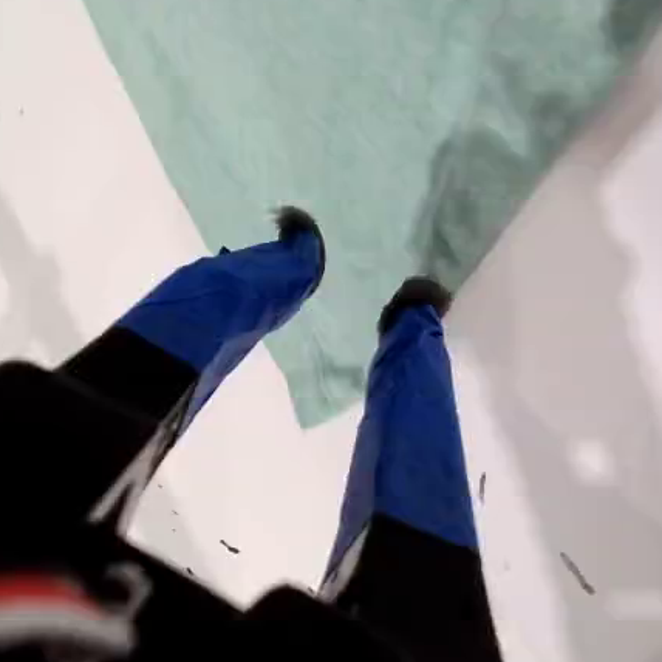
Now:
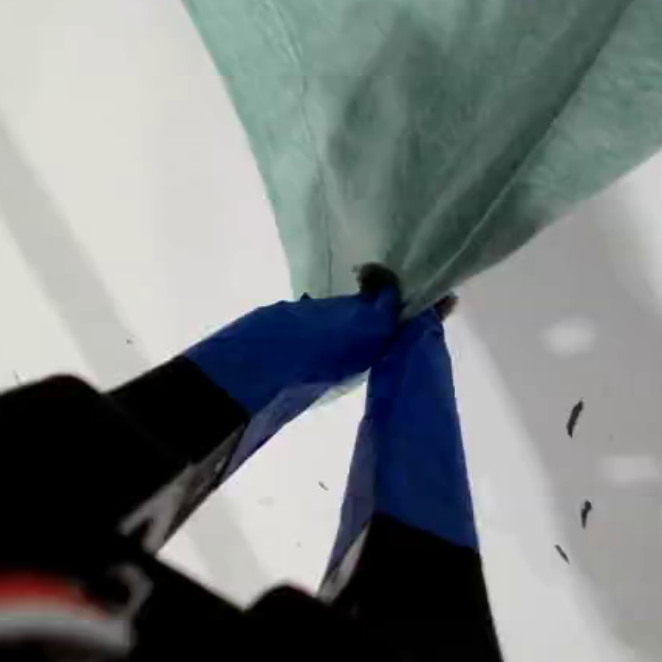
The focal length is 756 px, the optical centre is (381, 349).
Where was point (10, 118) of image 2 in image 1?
[85, 320]
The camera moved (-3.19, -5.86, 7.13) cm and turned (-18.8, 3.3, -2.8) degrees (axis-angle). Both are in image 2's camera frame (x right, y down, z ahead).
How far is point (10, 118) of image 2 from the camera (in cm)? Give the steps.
In image 1: (85, 320)
Lens distortion: small
Corrected for the turn = (85, 320) rotated by (18.8, -3.3, 2.8) degrees = (17, 37)
Shift in y = 37 - 118 = -81 px
Pixels from centre = 37 - 349 = -312 px
Depth = (focal length * move down - pixels from centre * move ahead) / shift = (756 * (-5.86) - (-312) * 7.13) / (-81) = (-4430.16 - (-2224.56)) / (-81) = -2205.6 / (-81) = 27.2 cm
